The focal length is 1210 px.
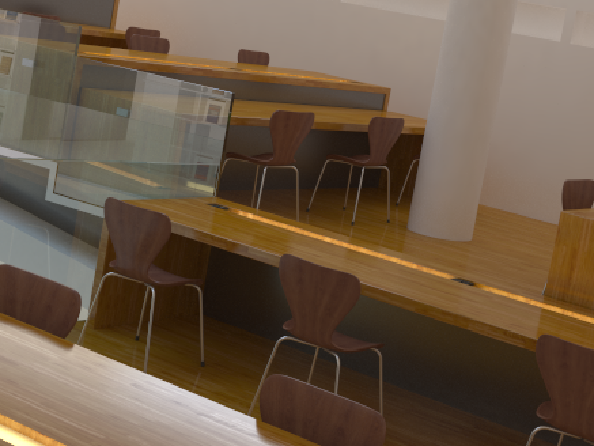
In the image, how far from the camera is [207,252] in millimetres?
6291

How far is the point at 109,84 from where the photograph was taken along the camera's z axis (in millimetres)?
6675

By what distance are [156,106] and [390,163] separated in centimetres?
325

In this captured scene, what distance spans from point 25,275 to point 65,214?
186 cm

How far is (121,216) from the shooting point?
17.2 ft

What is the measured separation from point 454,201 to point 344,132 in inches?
63.6

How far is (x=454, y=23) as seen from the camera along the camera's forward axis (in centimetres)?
744

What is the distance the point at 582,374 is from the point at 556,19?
18.9ft

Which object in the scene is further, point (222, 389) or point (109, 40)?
point (109, 40)

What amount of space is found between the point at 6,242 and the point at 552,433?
2512mm

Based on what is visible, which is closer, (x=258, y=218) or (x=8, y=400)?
(x=8, y=400)

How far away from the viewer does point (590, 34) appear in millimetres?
9109

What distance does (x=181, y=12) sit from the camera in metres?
11.4

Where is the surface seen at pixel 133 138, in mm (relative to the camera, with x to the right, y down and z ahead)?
(-866, -460, 6600)

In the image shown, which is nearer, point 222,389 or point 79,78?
point 222,389

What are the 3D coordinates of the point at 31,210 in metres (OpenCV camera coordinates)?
(-1.16, -0.06, 5.51)

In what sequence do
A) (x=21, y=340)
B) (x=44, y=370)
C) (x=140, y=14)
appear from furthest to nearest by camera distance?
(x=140, y=14), (x=21, y=340), (x=44, y=370)

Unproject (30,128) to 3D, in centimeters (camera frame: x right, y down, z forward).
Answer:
(-149, -54, 700)

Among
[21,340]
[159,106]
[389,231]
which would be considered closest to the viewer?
[21,340]

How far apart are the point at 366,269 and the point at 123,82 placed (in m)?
2.16

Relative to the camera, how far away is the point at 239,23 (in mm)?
10943

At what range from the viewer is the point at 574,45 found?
8963mm

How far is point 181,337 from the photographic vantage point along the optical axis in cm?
588
